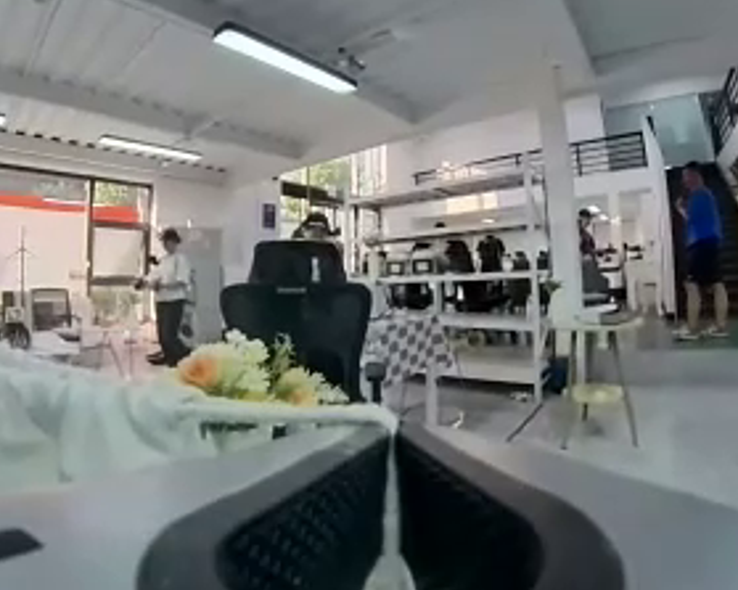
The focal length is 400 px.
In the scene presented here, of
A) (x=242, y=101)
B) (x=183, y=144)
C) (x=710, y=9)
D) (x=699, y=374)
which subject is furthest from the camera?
(x=183, y=144)

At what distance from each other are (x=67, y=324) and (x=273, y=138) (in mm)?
3482

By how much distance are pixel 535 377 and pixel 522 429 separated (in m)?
0.602

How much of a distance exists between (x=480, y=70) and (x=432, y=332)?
7.766 ft

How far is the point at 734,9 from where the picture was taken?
70.95 inches

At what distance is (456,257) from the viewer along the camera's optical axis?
3870 millimetres

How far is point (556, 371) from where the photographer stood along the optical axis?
3.041 m

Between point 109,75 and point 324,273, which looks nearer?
point 324,273

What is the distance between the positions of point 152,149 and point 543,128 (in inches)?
164.35

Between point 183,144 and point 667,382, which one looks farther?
point 183,144

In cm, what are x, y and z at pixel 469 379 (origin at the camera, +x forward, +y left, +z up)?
(374.1, -94.3, -82.1)

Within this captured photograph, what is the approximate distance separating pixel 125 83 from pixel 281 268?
3.269m

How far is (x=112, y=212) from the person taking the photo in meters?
4.602

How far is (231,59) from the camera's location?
289.7cm

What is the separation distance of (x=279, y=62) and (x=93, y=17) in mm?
1448

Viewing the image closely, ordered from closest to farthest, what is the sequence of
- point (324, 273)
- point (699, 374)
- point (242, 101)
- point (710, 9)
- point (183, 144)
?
point (324, 273), point (710, 9), point (699, 374), point (242, 101), point (183, 144)

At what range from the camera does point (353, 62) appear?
2.535 m

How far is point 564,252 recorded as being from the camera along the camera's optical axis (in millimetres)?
3225

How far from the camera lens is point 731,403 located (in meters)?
2.222

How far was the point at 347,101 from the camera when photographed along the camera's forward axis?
12.479ft

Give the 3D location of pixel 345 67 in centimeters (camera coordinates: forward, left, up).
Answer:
(309.2, 23.2, 195.2)

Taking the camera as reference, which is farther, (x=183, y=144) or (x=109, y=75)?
(x=183, y=144)

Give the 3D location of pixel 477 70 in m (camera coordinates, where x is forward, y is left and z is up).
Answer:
(3.116, -0.962, 1.998)
